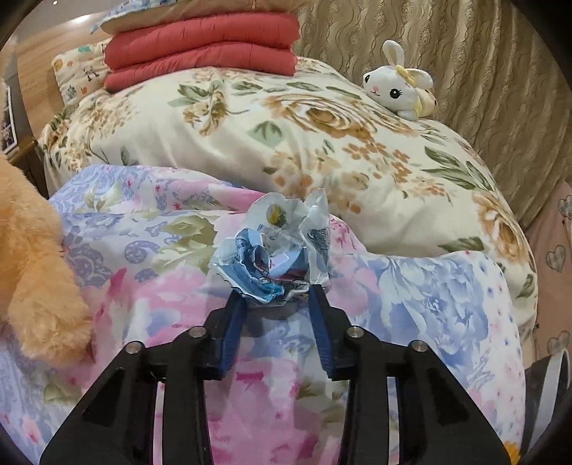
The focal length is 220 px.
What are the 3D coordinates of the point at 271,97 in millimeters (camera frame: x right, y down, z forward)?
(-5, -210, 292)

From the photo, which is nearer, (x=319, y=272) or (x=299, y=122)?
(x=319, y=272)

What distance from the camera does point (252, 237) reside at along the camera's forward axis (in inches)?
4.47

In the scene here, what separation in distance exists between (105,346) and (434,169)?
0.42 m

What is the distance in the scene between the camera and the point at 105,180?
270 millimetres

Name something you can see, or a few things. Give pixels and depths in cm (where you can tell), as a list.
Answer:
- white bunny plush [397,85]: 37.5 cm
- crumpled blue-and-white wrapper [275,250]: 11.5 cm
- tan plush bear [32,268]
- folded red quilt [205,51]: 38.0 cm
- cream floral blanket [286,136]: 24.5 cm

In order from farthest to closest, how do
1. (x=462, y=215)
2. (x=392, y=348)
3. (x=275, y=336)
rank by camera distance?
(x=462, y=215) → (x=275, y=336) → (x=392, y=348)

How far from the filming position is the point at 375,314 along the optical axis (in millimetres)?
127

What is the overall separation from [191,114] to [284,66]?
0.32m

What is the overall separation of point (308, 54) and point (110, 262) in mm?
1355

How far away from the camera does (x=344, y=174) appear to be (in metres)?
0.23

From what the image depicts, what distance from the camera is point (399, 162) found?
26.6cm

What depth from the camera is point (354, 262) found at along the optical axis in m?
0.15

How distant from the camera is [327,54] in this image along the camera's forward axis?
90.6cm

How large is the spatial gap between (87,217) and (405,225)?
336mm

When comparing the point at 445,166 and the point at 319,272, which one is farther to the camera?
the point at 445,166

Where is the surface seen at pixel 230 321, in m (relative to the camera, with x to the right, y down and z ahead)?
(-0.020, 0.038, 0.090)

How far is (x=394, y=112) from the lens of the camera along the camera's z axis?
432 millimetres
